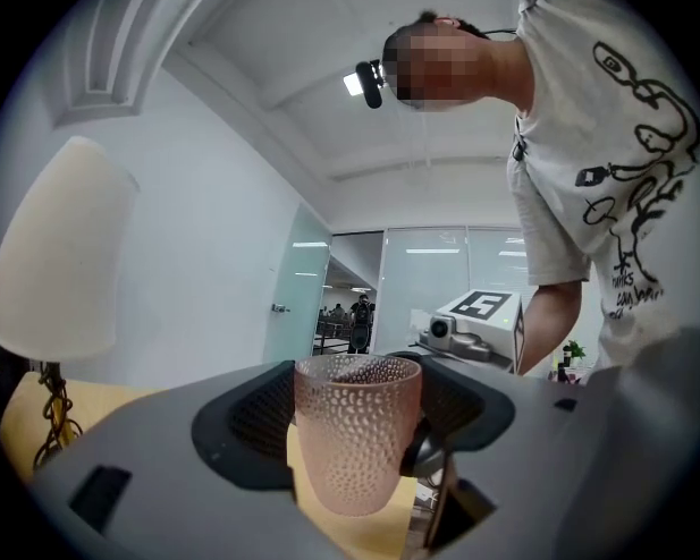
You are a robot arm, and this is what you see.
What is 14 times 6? 14 times 6 is 84.
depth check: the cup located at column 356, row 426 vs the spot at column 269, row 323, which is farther the spot at column 269, row 323
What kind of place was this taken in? It is an indoor room with white walls and frosted glass panels, much like an office.
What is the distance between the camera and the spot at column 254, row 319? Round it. I'd say 1.6 m.
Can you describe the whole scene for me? A gripper's dark jaws are around a pinkish, textured, see-through cup above a yellowish surface, with a white-shaded lamp on the left. On the right, a person in a white T-shirt with black drawings leans in, their face blurred out and a device on their head. Behind them are white walls, frosted glass panels and an open doorway where another person can be seen.
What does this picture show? It shows a wide-angle view from a gripper at a pinkish textured cup, with a person in a printed white T-shirt standing close by.
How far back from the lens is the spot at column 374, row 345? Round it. Roughly 2.0 m from the viewpoint.
